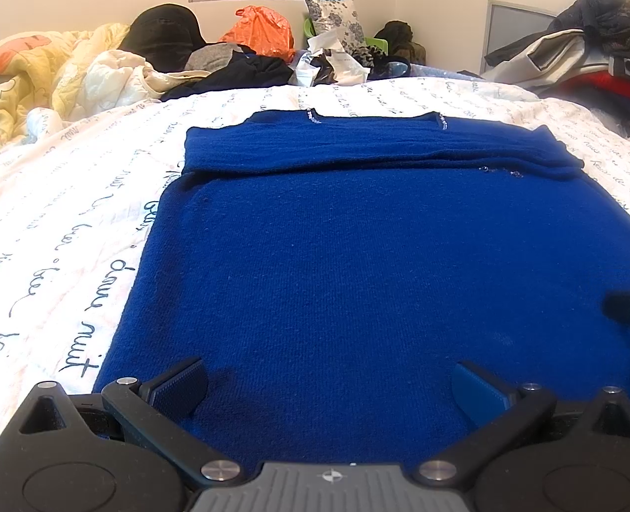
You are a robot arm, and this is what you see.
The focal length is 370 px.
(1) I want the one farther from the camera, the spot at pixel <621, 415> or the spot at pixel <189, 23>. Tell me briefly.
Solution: The spot at pixel <189, 23> is deeper.
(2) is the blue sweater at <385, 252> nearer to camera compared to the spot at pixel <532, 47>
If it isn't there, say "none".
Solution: Yes
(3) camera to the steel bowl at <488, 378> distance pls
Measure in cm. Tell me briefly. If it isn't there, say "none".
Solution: none
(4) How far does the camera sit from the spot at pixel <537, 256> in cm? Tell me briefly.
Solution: The camera is 21.3 centimetres from the spot at pixel <537, 256>.
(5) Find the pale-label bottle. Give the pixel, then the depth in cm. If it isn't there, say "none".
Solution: none
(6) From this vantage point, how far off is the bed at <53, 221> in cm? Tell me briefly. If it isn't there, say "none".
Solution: Roughly 27.6 centimetres from the viewpoint.
